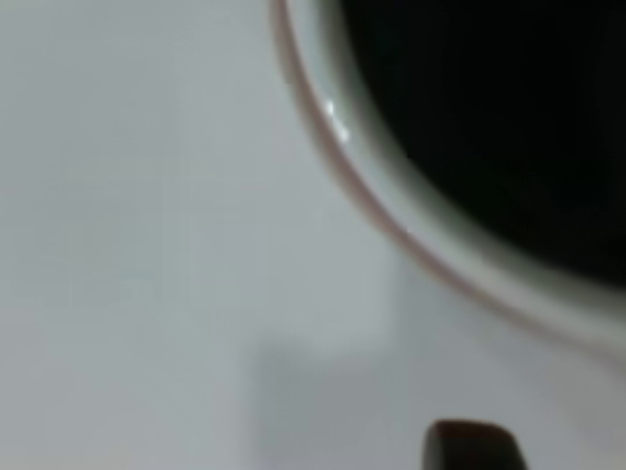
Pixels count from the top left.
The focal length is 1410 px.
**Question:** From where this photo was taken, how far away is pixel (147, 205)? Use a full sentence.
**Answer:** Looking through the camera, pixel (147, 205) is about 24.1 cm away.

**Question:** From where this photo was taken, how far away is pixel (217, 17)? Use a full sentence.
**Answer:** Looking through the camera, pixel (217, 17) is about 23.6 cm away.

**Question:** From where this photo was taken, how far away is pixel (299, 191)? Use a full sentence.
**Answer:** Looking through the camera, pixel (299, 191) is about 24.0 cm away.

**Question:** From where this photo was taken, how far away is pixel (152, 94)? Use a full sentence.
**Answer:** Looking through the camera, pixel (152, 94) is about 23.8 cm away.

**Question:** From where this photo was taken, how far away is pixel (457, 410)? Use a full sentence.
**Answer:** Looking through the camera, pixel (457, 410) is about 24.6 cm away.

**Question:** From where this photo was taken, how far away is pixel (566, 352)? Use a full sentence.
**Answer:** Looking through the camera, pixel (566, 352) is about 24.4 cm away.

